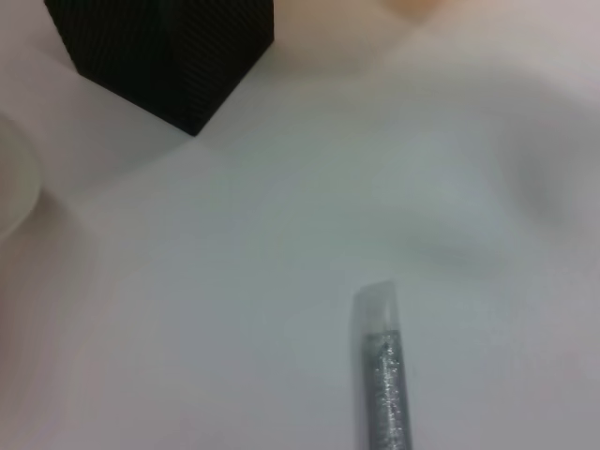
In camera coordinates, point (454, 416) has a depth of 21.5 centimeters.
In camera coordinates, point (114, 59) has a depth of 24.7 centimeters.
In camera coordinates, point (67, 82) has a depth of 27.9 centimeters.
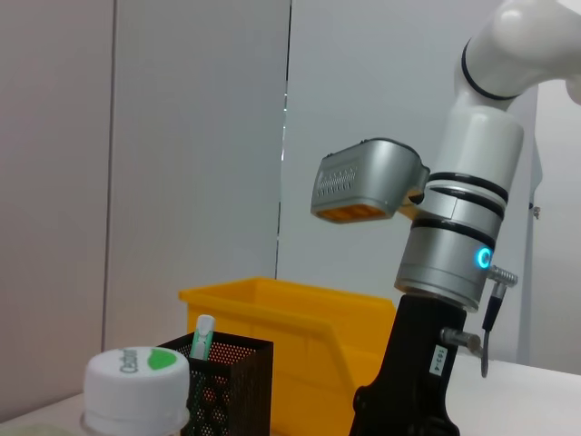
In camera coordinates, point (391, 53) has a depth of 89.9 centimeters.
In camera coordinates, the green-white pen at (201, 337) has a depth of 42.5 centimeters.
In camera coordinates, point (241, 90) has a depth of 84.6 centimeters.
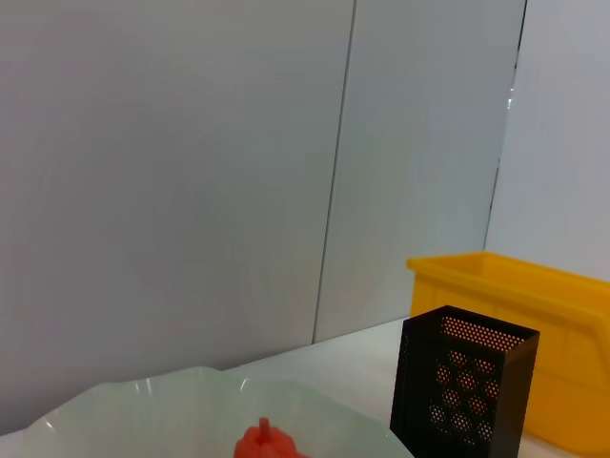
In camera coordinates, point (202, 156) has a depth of 49.3 centimeters.
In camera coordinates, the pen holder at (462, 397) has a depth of 37.9 centimeters.
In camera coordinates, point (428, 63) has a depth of 71.2 centimeters.
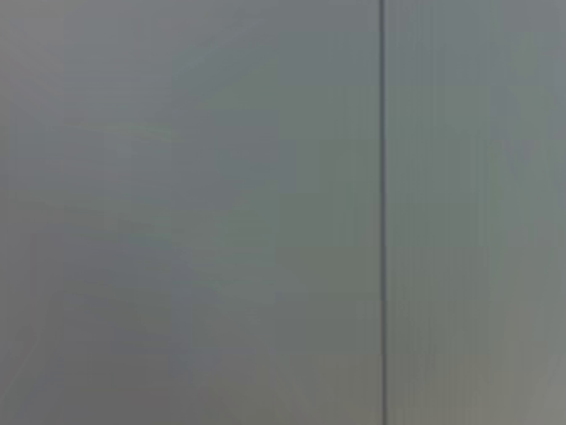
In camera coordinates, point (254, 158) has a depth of 58.9 centimeters.
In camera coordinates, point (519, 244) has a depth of 78.7 centimeters.
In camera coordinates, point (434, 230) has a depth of 71.1 centimeters.
